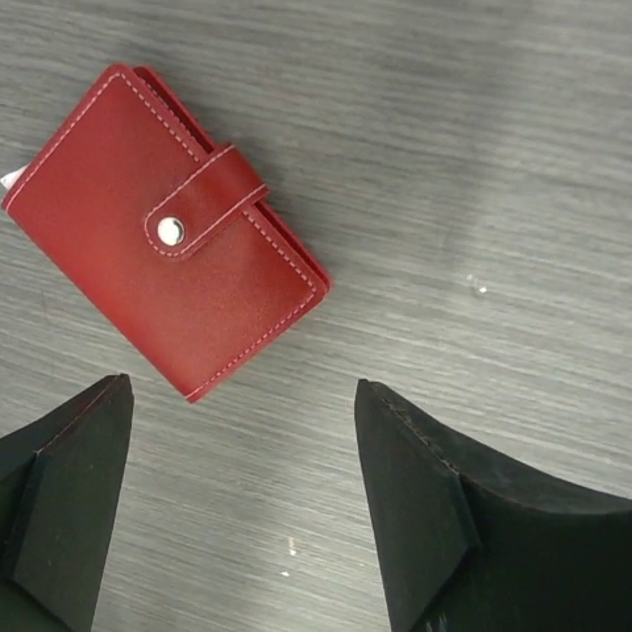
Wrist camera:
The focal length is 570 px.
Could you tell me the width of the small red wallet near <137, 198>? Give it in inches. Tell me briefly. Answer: Looks like 4.1 inches.
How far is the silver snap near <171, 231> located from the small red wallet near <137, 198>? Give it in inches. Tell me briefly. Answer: roughly 0.7 inches
